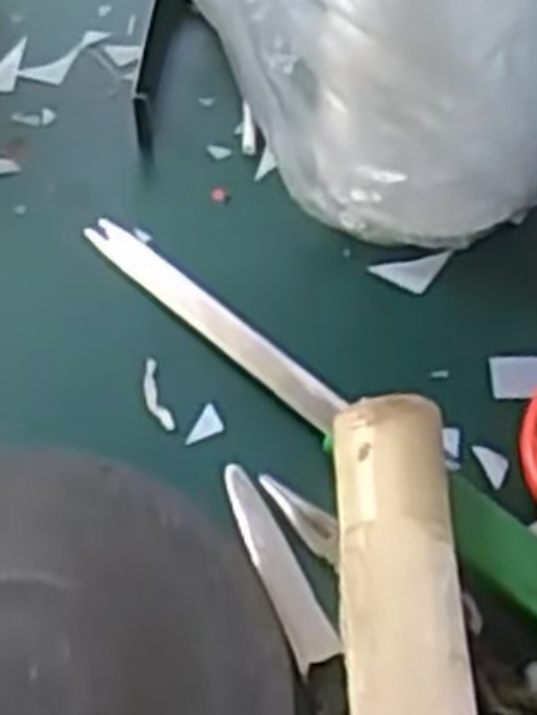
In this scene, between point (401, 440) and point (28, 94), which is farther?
point (28, 94)

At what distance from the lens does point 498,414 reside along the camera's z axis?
1.745ft

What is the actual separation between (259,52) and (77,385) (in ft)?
0.54

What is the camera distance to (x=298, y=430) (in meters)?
0.52

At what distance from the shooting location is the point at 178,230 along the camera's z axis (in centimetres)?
60.6

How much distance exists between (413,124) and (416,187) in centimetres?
3.3

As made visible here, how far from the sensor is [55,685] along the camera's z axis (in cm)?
44.7

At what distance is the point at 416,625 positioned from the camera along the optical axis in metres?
0.42

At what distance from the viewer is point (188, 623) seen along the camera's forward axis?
459 millimetres

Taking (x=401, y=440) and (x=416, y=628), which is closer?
(x=416, y=628)

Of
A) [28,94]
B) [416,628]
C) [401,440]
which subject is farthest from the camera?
[28,94]

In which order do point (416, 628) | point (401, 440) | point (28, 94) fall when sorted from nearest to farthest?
1. point (416, 628)
2. point (401, 440)
3. point (28, 94)

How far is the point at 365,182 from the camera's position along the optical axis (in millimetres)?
553

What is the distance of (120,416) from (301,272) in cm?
11.0

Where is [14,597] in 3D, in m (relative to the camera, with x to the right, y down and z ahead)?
(-0.090, 0.085, 0.466)

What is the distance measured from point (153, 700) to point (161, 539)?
0.06 m

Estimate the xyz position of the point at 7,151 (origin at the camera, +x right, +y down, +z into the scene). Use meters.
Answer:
(-0.125, -0.099, 0.615)

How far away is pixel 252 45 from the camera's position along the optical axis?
56.6cm

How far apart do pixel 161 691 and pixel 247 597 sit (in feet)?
0.15

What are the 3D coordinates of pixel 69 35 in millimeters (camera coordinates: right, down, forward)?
(-104, -168, 667)

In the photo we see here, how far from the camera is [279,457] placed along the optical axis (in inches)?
20.36

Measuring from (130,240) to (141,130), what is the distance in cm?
6.8
